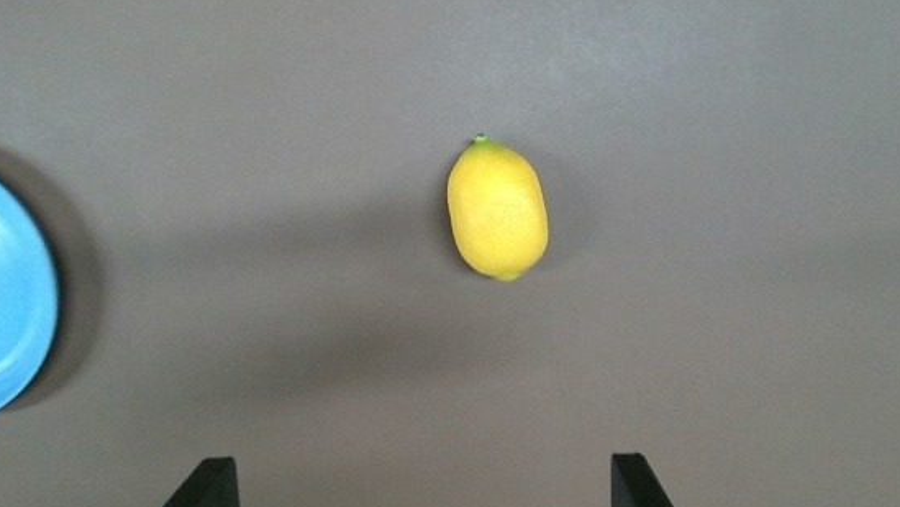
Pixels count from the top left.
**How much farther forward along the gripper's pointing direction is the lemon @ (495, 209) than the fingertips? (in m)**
0.222 metres

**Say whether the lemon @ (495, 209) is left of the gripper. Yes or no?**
no

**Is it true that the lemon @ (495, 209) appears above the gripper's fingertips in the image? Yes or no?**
yes

